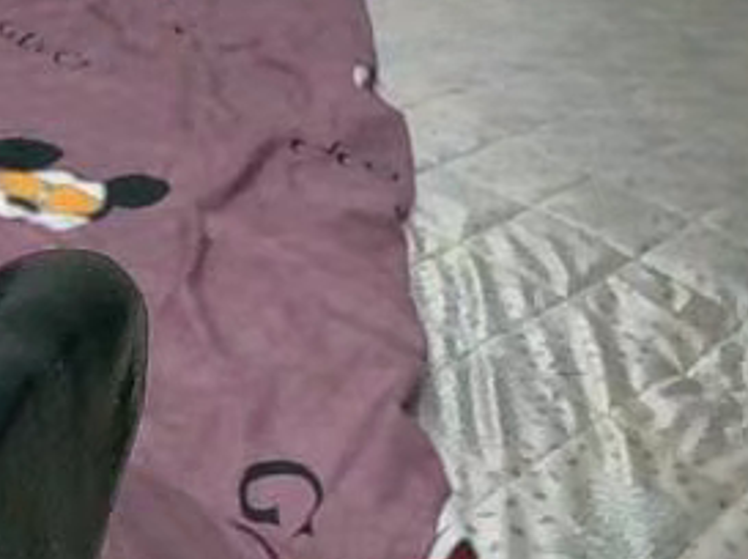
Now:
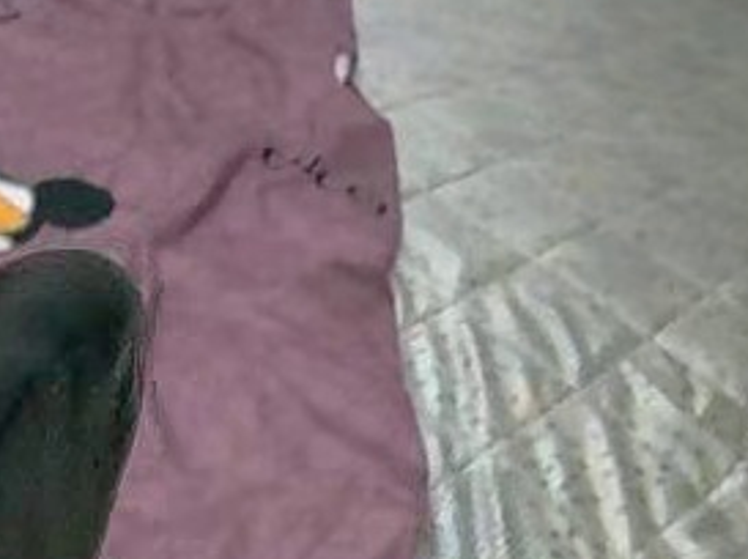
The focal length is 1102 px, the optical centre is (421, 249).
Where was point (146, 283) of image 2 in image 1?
[195, 241]
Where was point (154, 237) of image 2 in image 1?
[199, 206]
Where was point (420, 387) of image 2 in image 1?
[428, 303]
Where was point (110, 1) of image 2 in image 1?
[162, 45]
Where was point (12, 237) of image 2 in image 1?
[89, 216]
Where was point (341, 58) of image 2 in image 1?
[358, 69]
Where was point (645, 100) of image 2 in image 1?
[643, 80]
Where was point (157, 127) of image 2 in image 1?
[203, 131]
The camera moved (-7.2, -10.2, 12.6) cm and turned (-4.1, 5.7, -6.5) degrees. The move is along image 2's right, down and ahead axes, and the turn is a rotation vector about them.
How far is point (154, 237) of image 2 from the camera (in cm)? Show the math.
In image 1: (199, 206)
Lens distortion: small
Corrected for the turn = (199, 206) rotated by (4.1, -5.7, 6.5) degrees = (92, 93)
Shift in y = 93 - 237 = -144 px
Pixels from centre = 93 - 249 = -156 px
Depth = (focal length · move down - pixels from centre · move ahead) / shift = (1102 · (-10.2) - (-156) · 12.6) / (-144) = (-11240.4 - (-1965.6)) / (-144) = -9274.8 / (-144) = 64.4 cm
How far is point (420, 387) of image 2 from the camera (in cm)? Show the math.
In image 1: (428, 303)
Lens distortion: small
Corrected for the turn = (428, 303) rotated by (4.1, -5.7, 6.5) degrees = (317, 218)
Shift in y = 218 - 387 = -169 px
Pixels from centre = 218 - 249 = -31 px
Depth = (focal length · move down - pixels from centre · move ahead) / shift = (1102 · (-10.2) - (-31) · 12.6) / (-169) = (-11240.4 - (-390.6)) / (-169) = -10849.8 / (-169) = 64.2 cm
